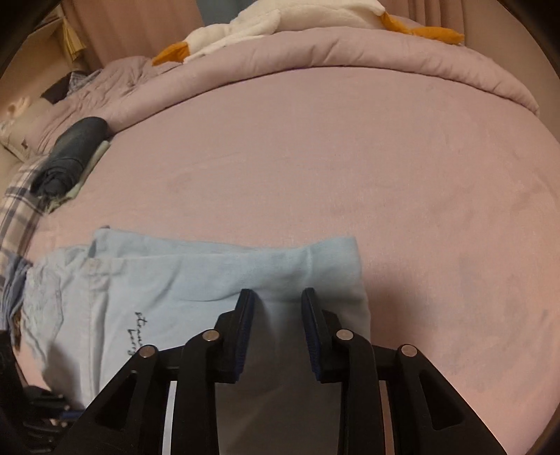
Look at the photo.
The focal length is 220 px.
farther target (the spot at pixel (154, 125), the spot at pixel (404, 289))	the spot at pixel (154, 125)
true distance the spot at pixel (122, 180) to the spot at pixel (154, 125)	158 millimetres
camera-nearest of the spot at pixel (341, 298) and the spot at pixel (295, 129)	the spot at pixel (341, 298)
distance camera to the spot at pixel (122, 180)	244 millimetres
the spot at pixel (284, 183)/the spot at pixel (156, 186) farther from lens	the spot at pixel (156, 186)
